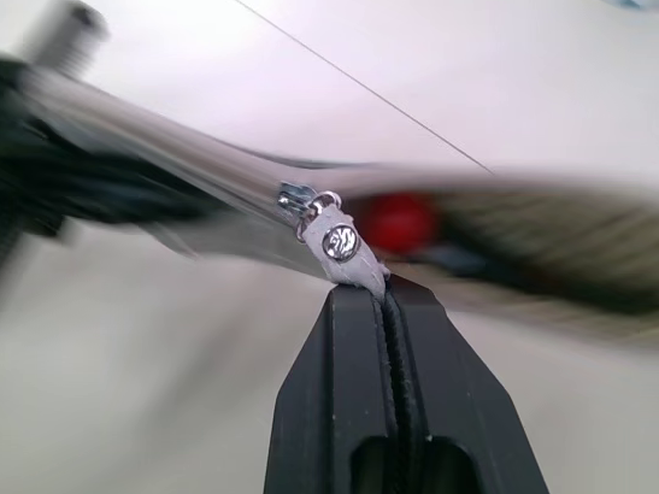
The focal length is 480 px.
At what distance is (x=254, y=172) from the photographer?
0.10 metres

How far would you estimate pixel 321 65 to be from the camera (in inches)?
16.03

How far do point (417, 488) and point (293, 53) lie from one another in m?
0.41

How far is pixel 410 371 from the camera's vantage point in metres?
0.07

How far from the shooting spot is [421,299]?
8.2cm

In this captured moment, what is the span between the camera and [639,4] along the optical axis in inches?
19.60

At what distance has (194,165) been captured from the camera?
10.3 cm

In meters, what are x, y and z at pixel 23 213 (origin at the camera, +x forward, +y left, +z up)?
(0.140, 0.092, 0.010)

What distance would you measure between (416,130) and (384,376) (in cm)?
31.1

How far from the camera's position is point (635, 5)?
0.50 m

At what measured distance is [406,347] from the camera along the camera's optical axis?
0.07 m

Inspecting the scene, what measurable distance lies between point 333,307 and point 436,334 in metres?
0.02

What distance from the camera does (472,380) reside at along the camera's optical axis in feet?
0.22

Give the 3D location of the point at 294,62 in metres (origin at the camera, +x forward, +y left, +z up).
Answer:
(0.409, 0.030, 0.159)

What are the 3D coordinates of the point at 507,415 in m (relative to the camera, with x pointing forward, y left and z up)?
(0.063, -0.024, -0.023)

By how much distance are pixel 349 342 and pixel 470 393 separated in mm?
18

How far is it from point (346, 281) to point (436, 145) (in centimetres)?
27.8
